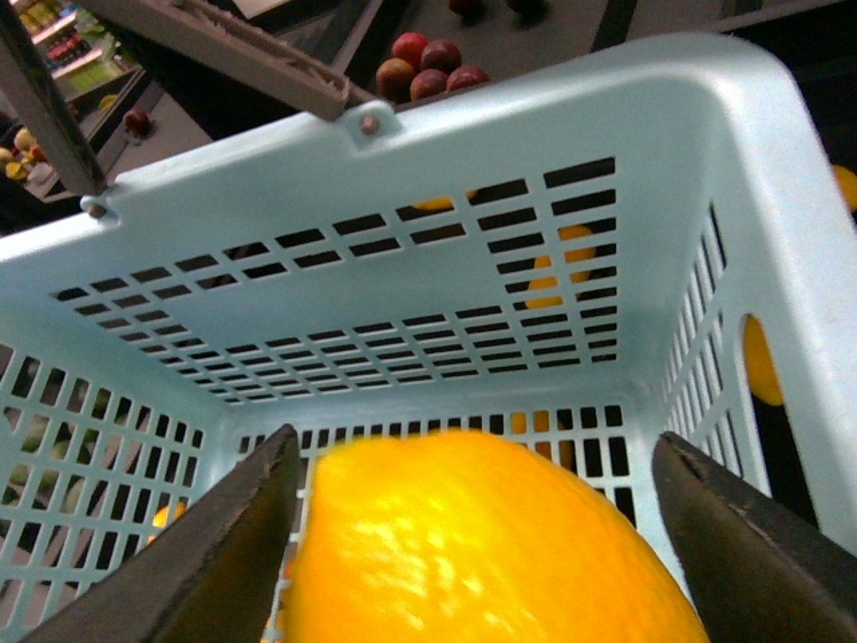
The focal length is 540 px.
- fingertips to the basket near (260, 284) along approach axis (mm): 162
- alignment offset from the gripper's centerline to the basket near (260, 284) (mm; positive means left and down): +92, +43
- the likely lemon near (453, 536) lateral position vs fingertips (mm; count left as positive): +4
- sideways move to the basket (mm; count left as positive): +92
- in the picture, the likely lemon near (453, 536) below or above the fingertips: below
